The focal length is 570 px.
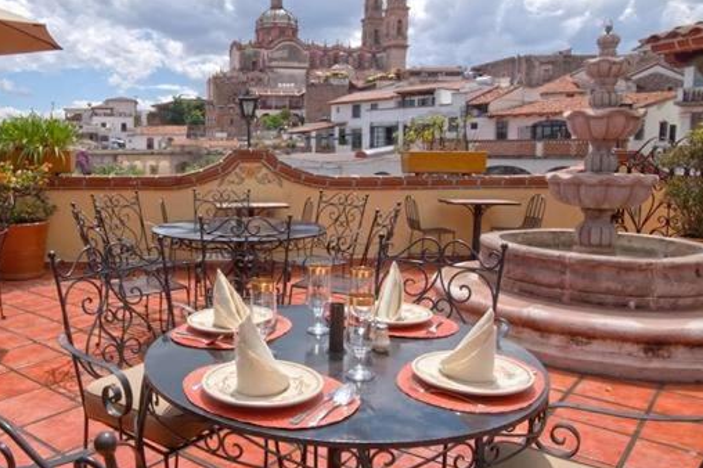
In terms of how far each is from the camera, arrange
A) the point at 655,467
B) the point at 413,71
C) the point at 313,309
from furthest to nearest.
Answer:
1. the point at 413,71
2. the point at 655,467
3. the point at 313,309

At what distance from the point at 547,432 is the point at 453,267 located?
119cm

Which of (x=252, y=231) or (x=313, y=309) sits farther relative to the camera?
(x=252, y=231)

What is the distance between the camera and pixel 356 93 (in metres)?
44.1

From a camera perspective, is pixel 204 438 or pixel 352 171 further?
pixel 352 171

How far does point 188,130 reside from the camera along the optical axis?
54.7m

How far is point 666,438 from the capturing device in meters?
2.96

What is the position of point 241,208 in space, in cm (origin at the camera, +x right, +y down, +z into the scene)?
(-108, -25, 539)

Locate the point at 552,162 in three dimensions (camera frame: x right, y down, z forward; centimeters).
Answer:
(778, -293, 2504)

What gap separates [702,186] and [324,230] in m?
3.89

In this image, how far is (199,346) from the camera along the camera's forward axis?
173cm

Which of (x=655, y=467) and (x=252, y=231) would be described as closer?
(x=655, y=467)

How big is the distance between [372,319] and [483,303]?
8.31ft

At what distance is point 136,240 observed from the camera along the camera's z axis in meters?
5.41

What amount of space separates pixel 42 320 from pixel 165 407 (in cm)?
269

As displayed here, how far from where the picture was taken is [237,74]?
197ft

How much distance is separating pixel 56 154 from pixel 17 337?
2.65m

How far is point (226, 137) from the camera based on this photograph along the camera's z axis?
51288 millimetres

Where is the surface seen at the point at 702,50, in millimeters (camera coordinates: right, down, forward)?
(3148, -1717, 6002)

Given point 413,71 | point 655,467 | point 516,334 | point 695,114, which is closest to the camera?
point 655,467

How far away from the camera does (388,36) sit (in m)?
64.1

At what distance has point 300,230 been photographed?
434 cm

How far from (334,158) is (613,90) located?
2943cm
